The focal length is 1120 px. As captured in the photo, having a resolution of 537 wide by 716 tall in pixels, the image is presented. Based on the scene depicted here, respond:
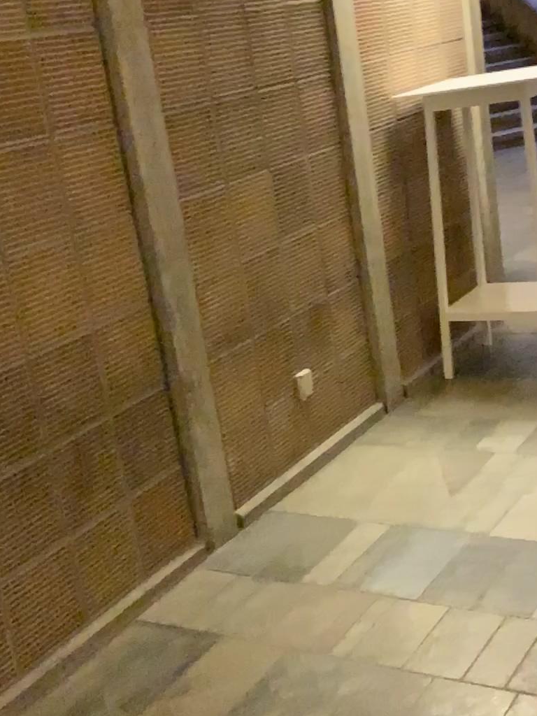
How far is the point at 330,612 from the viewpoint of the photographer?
9.73 ft

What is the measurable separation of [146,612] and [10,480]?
2.02ft

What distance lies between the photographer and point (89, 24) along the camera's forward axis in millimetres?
2960

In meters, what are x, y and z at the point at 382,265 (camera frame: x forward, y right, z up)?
(4.35, 0.45, 0.36)

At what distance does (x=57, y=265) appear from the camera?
9.49 ft

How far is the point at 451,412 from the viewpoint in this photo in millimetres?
4253

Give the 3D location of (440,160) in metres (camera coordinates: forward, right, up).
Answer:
(4.88, 0.75, 0.86)

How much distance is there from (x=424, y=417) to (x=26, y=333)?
1897 millimetres

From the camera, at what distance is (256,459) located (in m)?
3.72

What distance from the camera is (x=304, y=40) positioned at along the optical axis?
390cm

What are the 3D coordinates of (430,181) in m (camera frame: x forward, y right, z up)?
(4.76, 0.69, 0.75)

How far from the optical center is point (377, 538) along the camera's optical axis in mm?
3345

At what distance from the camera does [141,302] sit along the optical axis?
10.5ft

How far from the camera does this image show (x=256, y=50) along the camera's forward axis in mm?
3655

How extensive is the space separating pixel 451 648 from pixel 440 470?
1.11 meters
